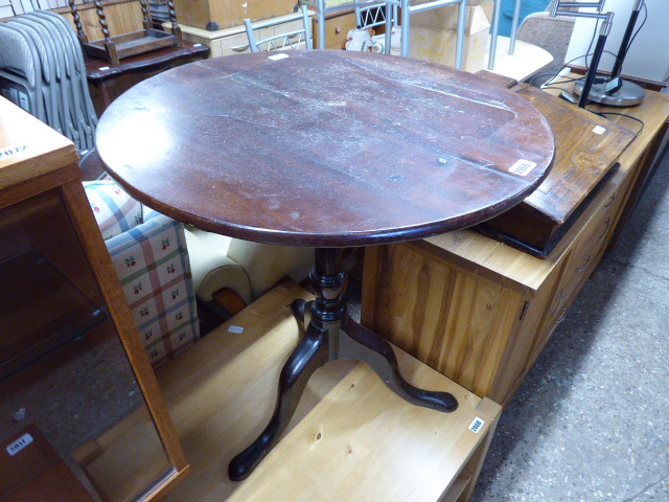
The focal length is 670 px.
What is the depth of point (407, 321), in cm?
172.4
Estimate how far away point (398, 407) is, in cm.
161.5
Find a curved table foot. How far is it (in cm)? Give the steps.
Pixel: (284, 400)
Edges: (238, 480), (323, 331)
Apparent size = sqrt((323 - 238)^2 + (480 - 331)^2) = 172 px
Real size: about 38.3 cm
Distance = focal length * real size / apparent size = 670 * 38.3 / 172 = 149.2 cm
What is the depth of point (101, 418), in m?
1.194
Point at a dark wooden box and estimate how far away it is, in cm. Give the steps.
Pixel: (564, 178)
Edges: (523, 249), (594, 115)
Apparent size = sqrt((594 - 523)^2 + (249 - 115)^2) = 152 px
Real size: about 33.8 cm
Distance = focal length * real size / apparent size = 670 * 33.8 / 152 = 149.0 cm
